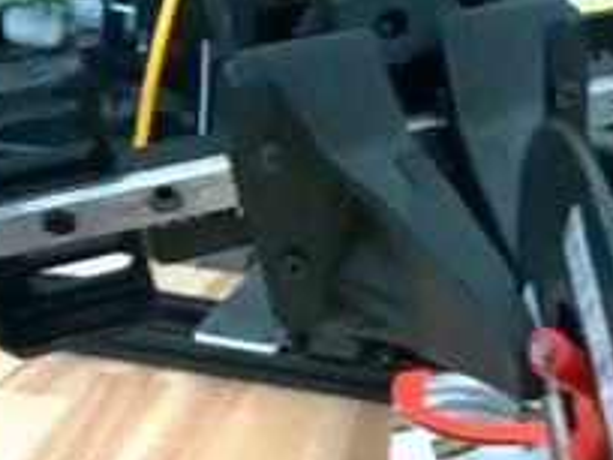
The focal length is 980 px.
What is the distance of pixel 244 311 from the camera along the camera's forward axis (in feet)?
2.106

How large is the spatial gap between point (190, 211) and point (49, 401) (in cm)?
37.9

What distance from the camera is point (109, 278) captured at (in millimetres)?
222

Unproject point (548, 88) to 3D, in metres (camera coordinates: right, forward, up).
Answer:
(0.048, 0.192, 0.028)

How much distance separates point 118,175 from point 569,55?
93 mm

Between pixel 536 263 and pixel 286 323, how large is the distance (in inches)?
3.36

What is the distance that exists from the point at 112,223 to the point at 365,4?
6.6 cm

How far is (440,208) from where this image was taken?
166mm

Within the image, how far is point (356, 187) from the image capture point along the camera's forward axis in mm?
177

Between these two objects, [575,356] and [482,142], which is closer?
[575,356]

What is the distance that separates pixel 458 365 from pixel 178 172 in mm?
74

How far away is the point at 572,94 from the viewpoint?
193 mm

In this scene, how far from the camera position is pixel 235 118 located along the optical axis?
0.613 feet

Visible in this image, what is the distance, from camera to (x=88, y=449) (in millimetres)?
509

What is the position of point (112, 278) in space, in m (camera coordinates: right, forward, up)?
(-0.040, 0.221, -0.011)

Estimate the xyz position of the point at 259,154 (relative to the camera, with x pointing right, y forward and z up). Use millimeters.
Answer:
(-8, 189, 14)

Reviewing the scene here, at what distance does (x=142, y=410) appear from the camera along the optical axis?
553 millimetres

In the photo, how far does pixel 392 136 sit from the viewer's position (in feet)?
0.594

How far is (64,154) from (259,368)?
40.1 cm
